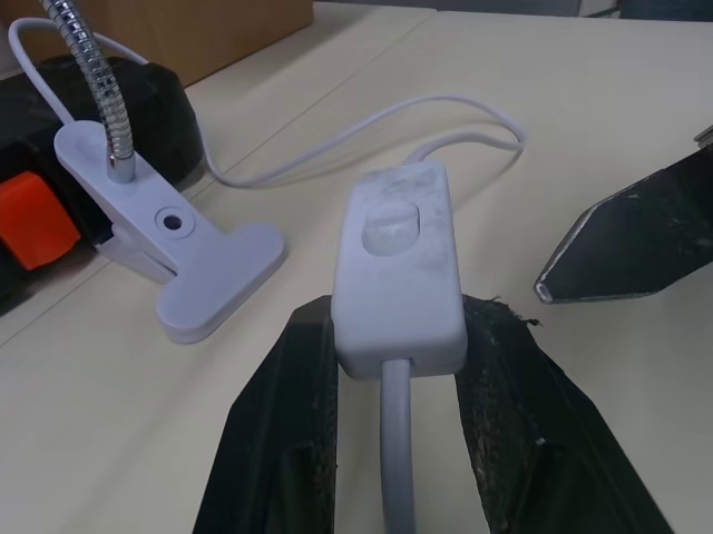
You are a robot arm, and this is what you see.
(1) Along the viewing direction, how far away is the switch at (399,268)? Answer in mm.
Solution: 88 mm.
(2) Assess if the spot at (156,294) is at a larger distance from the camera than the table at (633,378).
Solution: Yes.
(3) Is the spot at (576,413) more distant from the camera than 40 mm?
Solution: Yes.
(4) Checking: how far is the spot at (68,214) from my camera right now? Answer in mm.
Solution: 224 mm.
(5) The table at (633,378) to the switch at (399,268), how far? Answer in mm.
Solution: 132 mm.
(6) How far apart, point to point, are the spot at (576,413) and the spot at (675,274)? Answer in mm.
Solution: 68 mm.
